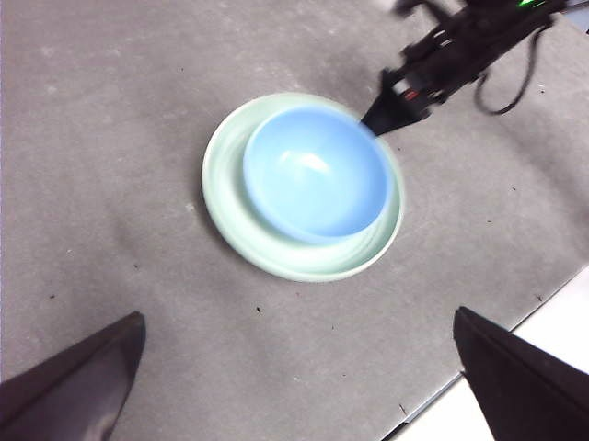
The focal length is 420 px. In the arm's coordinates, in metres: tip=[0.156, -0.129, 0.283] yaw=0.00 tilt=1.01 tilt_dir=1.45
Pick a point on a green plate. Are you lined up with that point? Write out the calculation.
Green plate: pixel (229, 197)
Going straight down, the gripper lands: below the picture
Gap right in the picture ≈ -0.036 m
Gap up in the picture ≈ 0.224 m
Picture right, in the arm's axes = (cos(yaw), sin(yaw)) = (cos(0.00), sin(0.00)) = (1.000, 0.000)
Picture up, in the arm's axes = (-sin(yaw), cos(yaw)) = (0.000, 1.000)
Move = gap right × picture right + gap up × picture up = -0.036 × (1.000, 0.000) + 0.224 × (0.000, 1.000) = (-0.036, 0.224) m
New position = tip + move = (0.156, -0.129) + (-0.036, 0.224) = (0.120, 0.095) m
Distance to move = √((-0.036)² + 0.224²) = 0.227 m
Lined up (within 0.02 m)? 0.227 ≥ 0.02, so no
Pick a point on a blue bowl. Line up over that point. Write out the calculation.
Blue bowl: pixel (317, 172)
Going straight down, the gripper lands: below the picture
Gap right in the picture ≈ 0.057 m
Gap up in the picture ≈ 0.278 m
Picture right, in the arm's axes = (cos(yaw), sin(yaw)) = (cos(0.00), sin(0.00)) = (1.000, 0.000)
Picture up, in the arm's axes = (-sin(yaw), cos(yaw)) = (0.000, 1.000)
Move = gap right × picture right + gap up × picture up = 0.057 × (1.000, 0.000) + 0.278 × (0.000, 1.000) = (0.057, 0.278) m
New position = tip + move = (0.156, -0.129) + (0.057, 0.278) = (0.213, 0.149) m
Distance to move = √(0.057² + 0.278²) = 0.284 m
Already lined up (within 0.02 m)? 0.284 ≥ 0.02, so no
